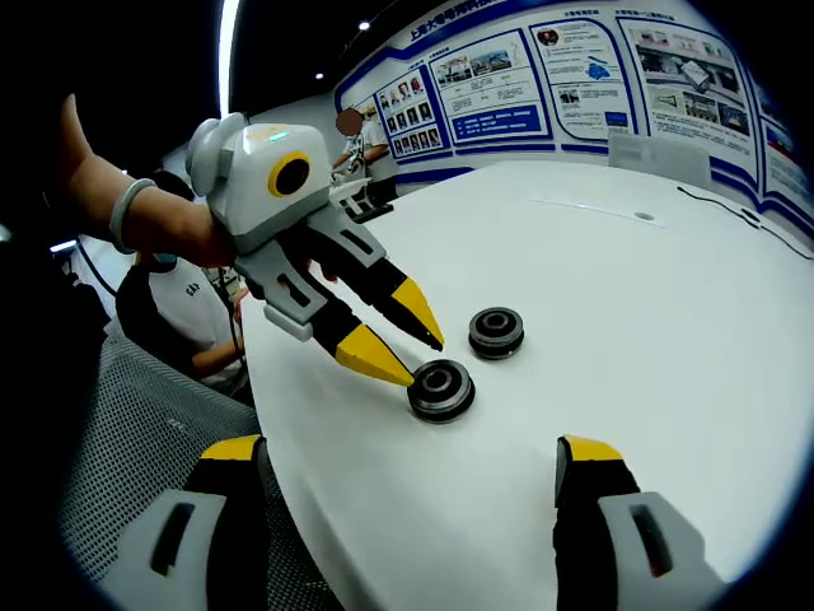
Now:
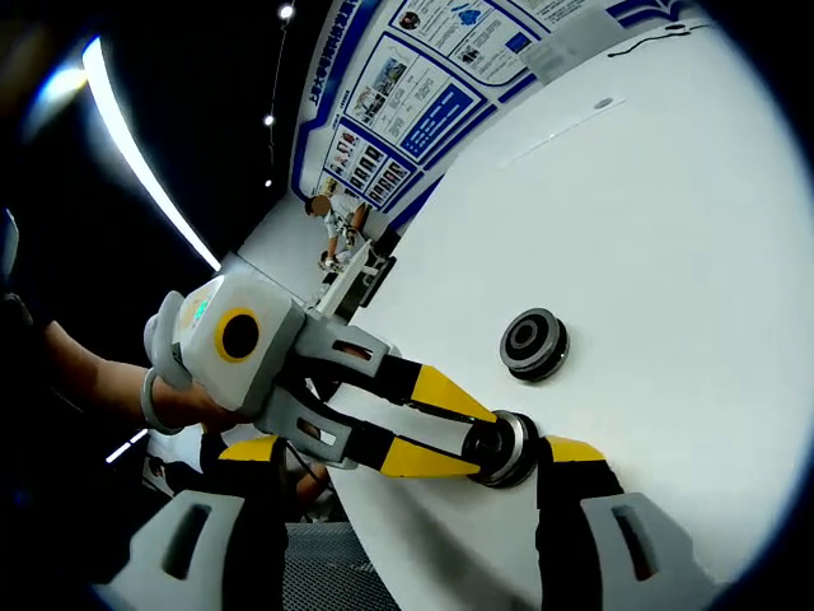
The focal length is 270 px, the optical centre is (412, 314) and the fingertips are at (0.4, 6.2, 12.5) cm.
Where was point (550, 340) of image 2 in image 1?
[513, 335]
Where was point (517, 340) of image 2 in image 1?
[488, 321]
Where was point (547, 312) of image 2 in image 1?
[519, 318]
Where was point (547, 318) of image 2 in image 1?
[517, 322]
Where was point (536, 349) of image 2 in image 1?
[498, 335]
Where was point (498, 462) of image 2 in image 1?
[432, 396]
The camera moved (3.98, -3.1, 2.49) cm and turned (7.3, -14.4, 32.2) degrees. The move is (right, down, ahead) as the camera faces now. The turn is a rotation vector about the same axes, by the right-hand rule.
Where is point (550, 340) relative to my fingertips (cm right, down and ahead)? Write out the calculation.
Same point in image 1: (513, 335)
Lens distortion: too large to triangulate
Depth by eye: about 13.1 cm
Right of the camera: about 7.4 cm
Down from the camera: about 1.4 cm
Offset = (right, down, depth) - fingertips = (7.4, 1.4, 13.1) - (0.4, 6.2, 12.5) = (7.0, -4.8, 0.6) cm
Between the fingers? no
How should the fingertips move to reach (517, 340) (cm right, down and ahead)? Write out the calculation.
Same point in image 1: (488, 321)
Lens distortion: small
Without the rotation = (488, 321) rotated by (-7.3, 14.4, -32.2) degrees = (566, 290)
Shift in y = 290 - 340 = -50 px
Pixels from centre = 290 - 314 = -24 px
Depth = (focal length * move down - pixels from centre * move ahead) / shift = (270 * (-3.1) - (-24) * 2.49) / (-50) = (-837 - (-59.76)) / (-50) = -777.24 / (-50) = 15.5 cm
Right of the camera: about 6.4 cm
Down from the camera: about 1.6 cm
Offset = (right, down, depth) - fingertips = (6.4, 1.6, 15.5) - (0.4, 6.2, 12.5) = (6.0, -4.6, 3.0) cm
Between the fingers? no
